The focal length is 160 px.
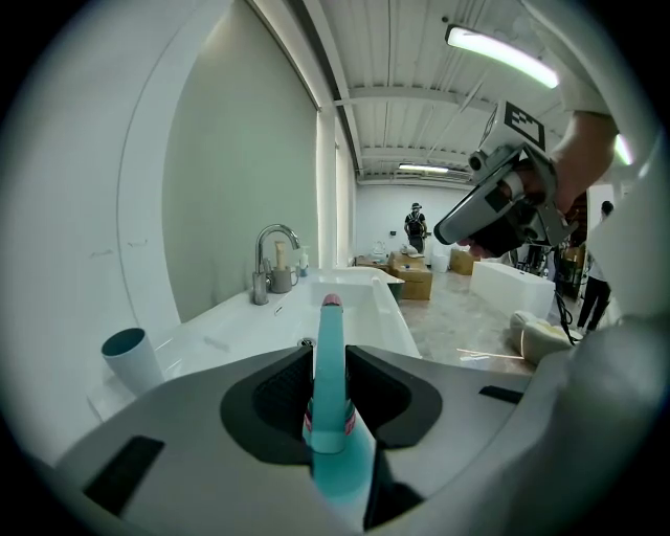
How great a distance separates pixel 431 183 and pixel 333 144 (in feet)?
9.93

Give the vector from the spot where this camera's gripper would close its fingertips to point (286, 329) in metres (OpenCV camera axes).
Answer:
(-0.165, 0.152, 0.396)

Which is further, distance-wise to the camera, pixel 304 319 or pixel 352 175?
pixel 352 175

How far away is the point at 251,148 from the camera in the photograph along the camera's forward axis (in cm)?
60.7

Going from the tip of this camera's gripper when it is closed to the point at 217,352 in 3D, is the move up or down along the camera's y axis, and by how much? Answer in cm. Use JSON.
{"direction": "down", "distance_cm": 12.6}

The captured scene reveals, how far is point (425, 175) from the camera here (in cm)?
319.7

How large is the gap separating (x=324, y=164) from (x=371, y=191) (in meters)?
2.51

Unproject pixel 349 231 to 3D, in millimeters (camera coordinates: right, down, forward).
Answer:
(288, -649, 2713)

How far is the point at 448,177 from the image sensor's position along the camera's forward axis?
3.06 metres

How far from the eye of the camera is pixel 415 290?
2072mm

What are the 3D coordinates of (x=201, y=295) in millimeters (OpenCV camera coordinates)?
(-451, 93, 450)

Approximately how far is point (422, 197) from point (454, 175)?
3.291ft

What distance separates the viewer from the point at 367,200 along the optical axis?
3.70 meters

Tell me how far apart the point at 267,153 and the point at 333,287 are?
822mm

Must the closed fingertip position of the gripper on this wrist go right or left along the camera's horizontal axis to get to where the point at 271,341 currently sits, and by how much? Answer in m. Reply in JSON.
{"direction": "left", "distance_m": 0.181}

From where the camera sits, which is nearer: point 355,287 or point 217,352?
point 217,352

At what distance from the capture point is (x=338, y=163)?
2.24 meters

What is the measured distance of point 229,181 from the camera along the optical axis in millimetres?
528

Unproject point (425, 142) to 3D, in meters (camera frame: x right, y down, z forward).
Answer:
(1.699, -2.310, 2.190)

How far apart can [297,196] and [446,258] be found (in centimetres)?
373.0

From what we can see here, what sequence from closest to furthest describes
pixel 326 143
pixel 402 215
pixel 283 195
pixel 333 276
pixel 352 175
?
pixel 333 276, pixel 283 195, pixel 326 143, pixel 352 175, pixel 402 215

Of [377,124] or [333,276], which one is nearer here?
[333,276]

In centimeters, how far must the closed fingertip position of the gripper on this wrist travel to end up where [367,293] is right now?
63.1

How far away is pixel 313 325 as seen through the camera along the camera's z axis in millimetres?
625

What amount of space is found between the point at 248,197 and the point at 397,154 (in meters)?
3.14

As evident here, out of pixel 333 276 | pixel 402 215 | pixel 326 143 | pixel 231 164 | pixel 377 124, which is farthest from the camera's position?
pixel 402 215

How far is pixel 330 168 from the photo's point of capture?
1555 millimetres
